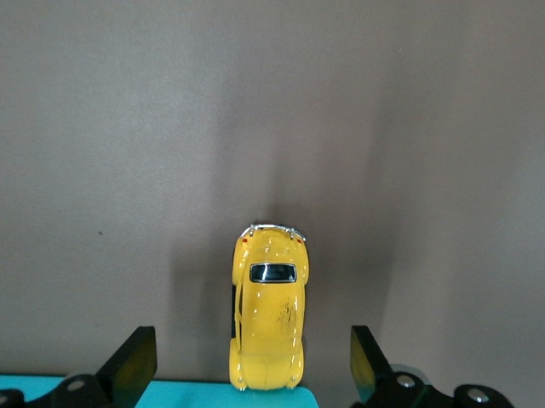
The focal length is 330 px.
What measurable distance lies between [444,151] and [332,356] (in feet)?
0.49

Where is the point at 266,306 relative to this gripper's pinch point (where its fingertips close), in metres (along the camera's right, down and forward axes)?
(0.006, -0.010, 0.011)

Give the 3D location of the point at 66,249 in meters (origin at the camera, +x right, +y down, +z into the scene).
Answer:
(-0.121, 0.024, 0.191)

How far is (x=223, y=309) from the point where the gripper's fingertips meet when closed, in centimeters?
4.7

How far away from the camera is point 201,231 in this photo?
0.644 ft

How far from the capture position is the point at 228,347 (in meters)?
0.21

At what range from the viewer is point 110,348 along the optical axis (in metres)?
0.20

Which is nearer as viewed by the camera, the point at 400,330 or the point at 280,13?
the point at 280,13

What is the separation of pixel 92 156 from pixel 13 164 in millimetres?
43

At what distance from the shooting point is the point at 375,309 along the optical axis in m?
0.21

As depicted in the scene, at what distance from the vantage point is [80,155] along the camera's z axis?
0.18m

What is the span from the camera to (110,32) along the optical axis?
17.5 centimetres

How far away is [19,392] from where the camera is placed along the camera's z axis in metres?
0.10

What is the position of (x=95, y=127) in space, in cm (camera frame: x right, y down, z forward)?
(-9.9, -4.4, 18.2)

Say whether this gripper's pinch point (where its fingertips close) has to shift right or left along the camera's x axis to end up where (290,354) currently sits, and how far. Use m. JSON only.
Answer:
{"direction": "right", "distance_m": 0.019}

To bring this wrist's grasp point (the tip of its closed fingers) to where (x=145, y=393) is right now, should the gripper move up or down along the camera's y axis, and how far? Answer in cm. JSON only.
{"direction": "down", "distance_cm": 5.1}

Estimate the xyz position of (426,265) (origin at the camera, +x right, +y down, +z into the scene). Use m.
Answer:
(0.098, 0.038, 0.213)

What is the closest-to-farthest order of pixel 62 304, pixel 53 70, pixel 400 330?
1. pixel 53 70
2. pixel 62 304
3. pixel 400 330

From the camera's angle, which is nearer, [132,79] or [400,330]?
[132,79]

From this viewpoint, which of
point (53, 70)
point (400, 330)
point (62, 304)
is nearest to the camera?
point (53, 70)

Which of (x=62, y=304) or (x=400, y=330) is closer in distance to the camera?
(x=62, y=304)

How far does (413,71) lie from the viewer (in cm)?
19.2

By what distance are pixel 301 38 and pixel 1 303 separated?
0.23 meters

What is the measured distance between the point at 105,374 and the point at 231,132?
0.428ft

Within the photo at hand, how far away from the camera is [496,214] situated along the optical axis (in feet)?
0.69

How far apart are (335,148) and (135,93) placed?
0.12 meters

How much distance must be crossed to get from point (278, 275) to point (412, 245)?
0.09 m
